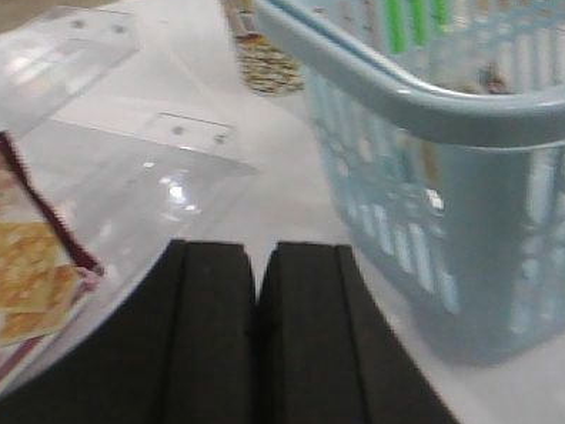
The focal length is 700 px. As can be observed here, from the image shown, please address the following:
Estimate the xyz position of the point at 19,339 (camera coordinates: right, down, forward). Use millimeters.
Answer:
(-156, 74, 423)

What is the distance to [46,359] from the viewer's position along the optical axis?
0.44 m

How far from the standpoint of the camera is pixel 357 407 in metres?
0.08

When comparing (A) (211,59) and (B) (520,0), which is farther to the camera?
(A) (211,59)

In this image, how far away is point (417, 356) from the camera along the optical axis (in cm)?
41.2

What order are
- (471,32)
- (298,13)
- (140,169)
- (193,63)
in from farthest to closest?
(193,63) → (140,169) → (471,32) → (298,13)

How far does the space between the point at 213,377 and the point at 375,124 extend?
11.32 inches

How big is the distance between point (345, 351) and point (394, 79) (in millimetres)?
221

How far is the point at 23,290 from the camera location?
1.397 feet

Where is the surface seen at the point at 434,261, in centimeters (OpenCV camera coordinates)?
(8.1, 2.6, 38.3)

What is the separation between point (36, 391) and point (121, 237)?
1.527 feet

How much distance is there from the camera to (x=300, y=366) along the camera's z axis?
85 millimetres

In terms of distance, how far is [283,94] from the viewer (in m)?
0.66

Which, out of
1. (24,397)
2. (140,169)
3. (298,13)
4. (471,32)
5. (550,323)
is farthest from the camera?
(140,169)

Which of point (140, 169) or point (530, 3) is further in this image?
point (140, 169)

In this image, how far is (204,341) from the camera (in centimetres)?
9.0

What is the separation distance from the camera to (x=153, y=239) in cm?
52.4

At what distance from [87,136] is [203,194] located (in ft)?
0.53

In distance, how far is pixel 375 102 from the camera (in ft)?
0.98

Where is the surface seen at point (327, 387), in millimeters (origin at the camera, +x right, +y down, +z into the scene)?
(5, 20, 82)

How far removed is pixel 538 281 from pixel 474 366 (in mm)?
59

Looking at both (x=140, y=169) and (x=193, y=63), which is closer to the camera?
(x=140, y=169)

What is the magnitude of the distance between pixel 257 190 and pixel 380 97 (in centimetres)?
26.3
